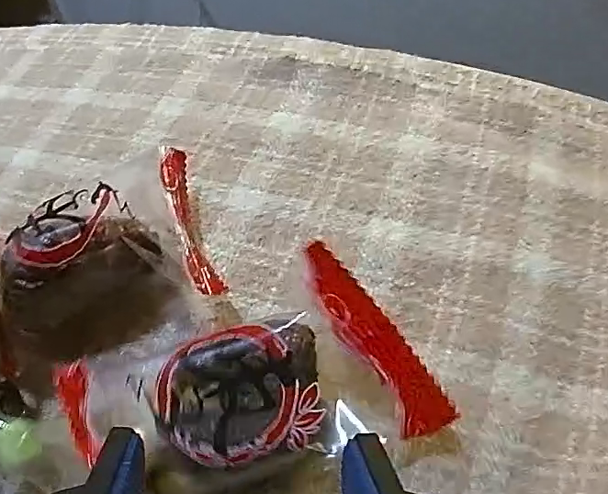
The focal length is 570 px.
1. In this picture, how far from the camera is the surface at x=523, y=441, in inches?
about 5.2 in
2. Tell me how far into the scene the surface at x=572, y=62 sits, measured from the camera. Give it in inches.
about 22.4 in
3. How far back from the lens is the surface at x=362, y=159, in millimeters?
about 188 mm
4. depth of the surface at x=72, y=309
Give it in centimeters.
about 14.7 cm
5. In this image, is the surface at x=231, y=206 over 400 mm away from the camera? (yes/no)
no
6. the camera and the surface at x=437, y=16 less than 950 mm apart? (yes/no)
yes
